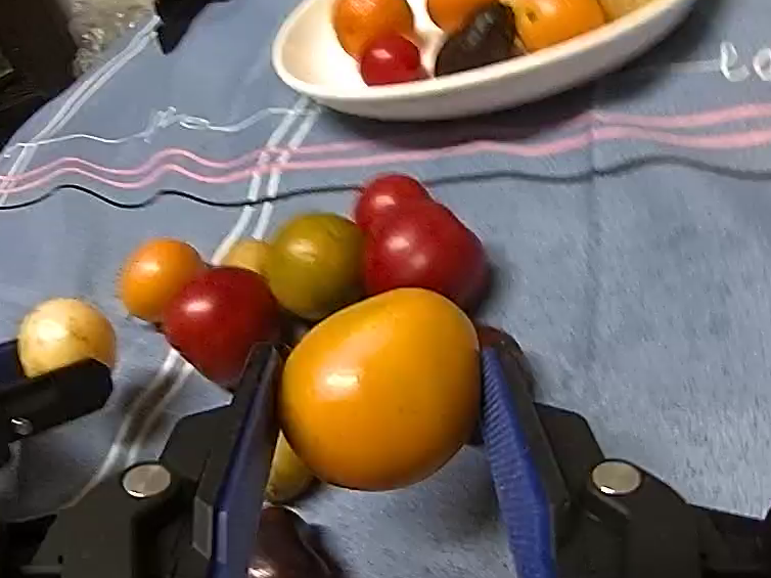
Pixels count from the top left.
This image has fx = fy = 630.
open gripper how much for the orange-yellow fruit at (x=381, y=387) in cm?
=> 4.1 centimetres
